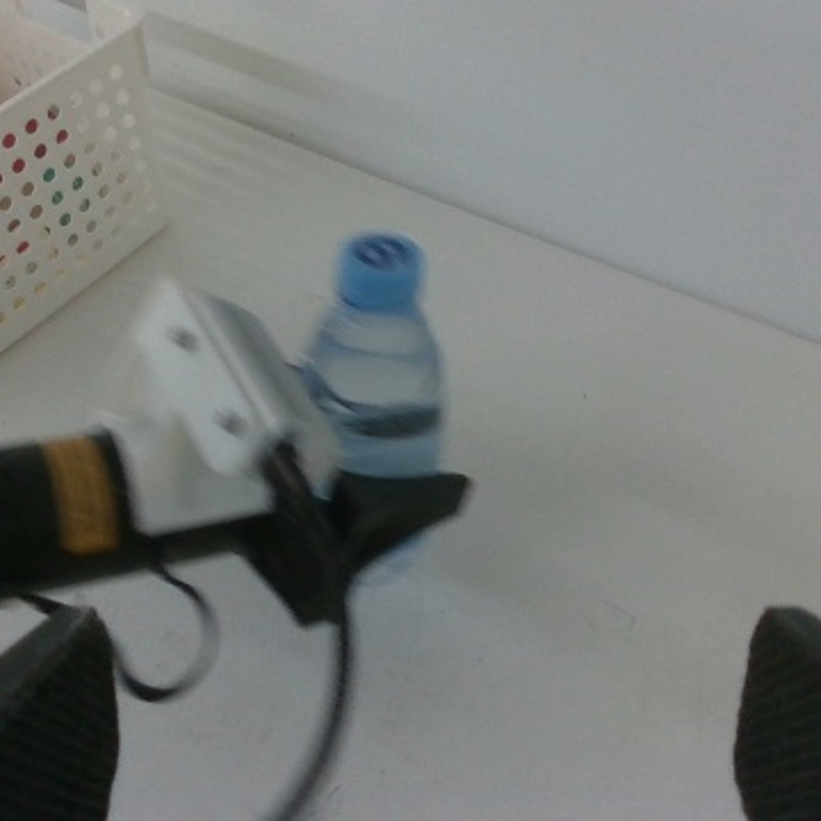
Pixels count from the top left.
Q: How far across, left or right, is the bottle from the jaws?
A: 0.2 inches to the left
